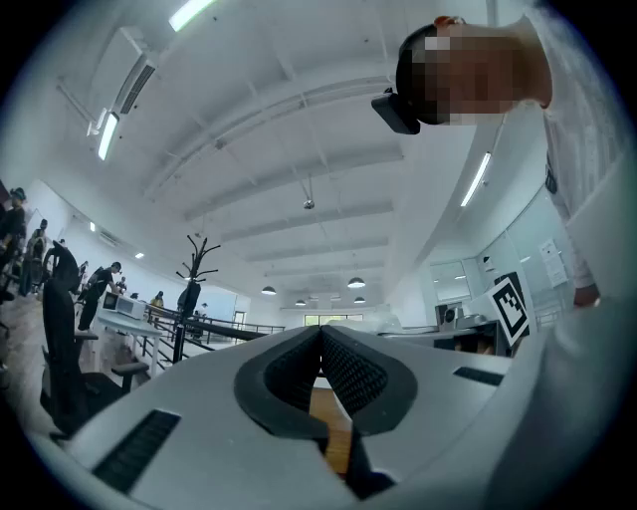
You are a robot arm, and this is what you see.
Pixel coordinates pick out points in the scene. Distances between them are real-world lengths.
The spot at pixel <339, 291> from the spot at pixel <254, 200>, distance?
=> Around 563 cm.
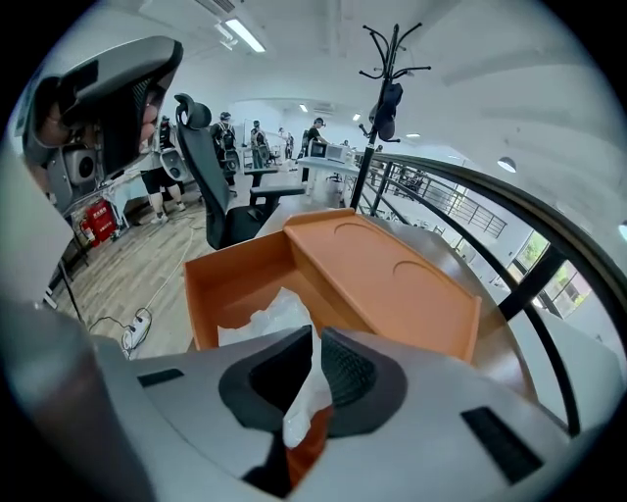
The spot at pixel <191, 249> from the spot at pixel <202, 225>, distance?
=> Around 50 cm.
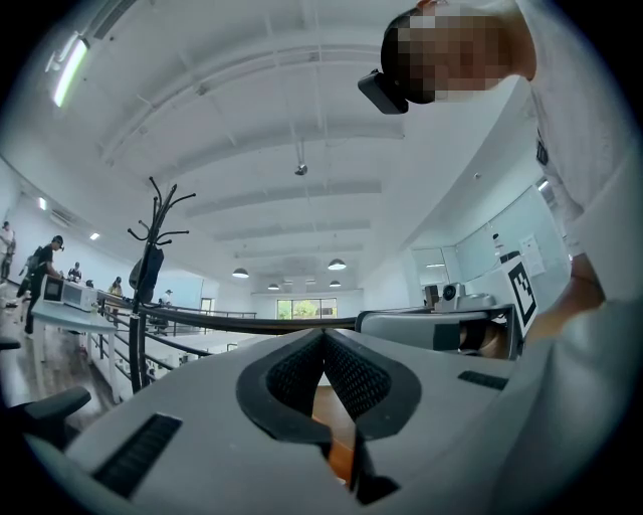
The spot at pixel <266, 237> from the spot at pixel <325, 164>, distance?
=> Around 342 cm.
